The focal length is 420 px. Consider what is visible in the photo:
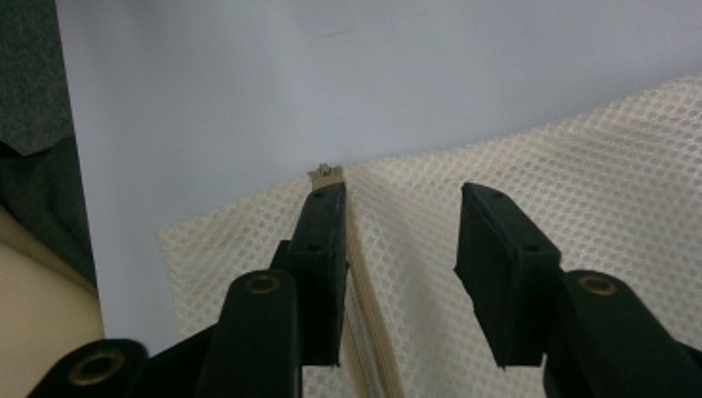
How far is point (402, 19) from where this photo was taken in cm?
18.9

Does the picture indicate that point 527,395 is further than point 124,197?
No

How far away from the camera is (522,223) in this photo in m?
0.08

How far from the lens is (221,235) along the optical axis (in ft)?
0.54

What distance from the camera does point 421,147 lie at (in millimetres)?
175

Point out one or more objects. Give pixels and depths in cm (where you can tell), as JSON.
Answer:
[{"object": "zipper tape", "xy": [360, 296], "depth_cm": 15.0}, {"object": "mesh", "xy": [632, 153]}]

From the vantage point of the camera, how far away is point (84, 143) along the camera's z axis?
0.588 ft

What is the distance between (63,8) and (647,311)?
0.805ft

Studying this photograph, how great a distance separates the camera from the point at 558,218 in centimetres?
16.0

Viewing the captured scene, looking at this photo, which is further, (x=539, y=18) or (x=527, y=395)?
(x=539, y=18)

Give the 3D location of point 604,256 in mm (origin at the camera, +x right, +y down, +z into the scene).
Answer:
(98, 22, 155)

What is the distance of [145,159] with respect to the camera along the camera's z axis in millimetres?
176

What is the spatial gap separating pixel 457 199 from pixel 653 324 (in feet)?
0.35

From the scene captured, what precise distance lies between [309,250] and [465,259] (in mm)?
42

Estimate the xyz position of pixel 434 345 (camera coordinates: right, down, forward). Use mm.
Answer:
(30, 52, 147)

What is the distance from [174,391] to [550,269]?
0.06 m

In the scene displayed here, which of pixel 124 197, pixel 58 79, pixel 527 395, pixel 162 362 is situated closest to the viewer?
pixel 162 362

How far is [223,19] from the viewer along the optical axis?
0.19 metres
